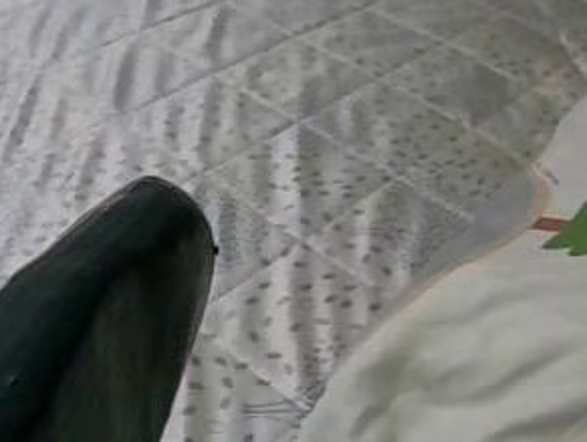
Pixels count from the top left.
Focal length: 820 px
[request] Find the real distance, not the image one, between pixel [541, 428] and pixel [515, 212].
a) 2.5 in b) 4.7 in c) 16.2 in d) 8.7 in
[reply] b
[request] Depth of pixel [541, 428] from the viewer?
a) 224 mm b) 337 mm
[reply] b
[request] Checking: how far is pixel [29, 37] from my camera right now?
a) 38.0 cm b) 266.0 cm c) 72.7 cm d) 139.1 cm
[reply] c
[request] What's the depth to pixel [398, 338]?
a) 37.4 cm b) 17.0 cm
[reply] a
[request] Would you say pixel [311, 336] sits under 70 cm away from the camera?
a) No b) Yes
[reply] b
